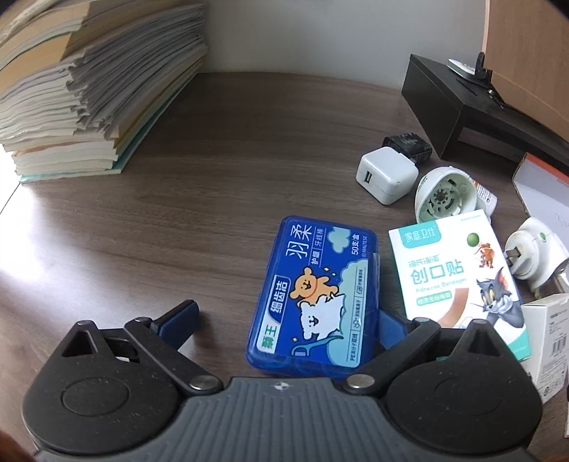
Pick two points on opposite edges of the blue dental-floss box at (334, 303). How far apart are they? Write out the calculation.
True size ≈ 5.8 cm
Endpoints: (262, 291), (378, 311)
Apparent size = sqrt((378 - 262)^2 + (311 - 291)^2) = 118 px
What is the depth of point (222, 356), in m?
0.138
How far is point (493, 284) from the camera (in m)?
0.111
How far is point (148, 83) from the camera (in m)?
0.223
